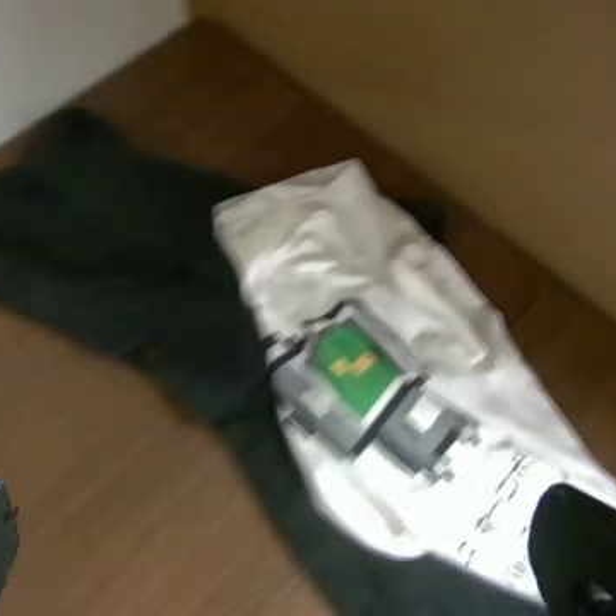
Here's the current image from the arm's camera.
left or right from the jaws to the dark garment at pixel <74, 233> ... Left.
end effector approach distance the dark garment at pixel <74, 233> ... 33.8 centimetres.
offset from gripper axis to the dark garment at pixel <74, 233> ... 15.4 centimetres left, 5.5 centimetres down.
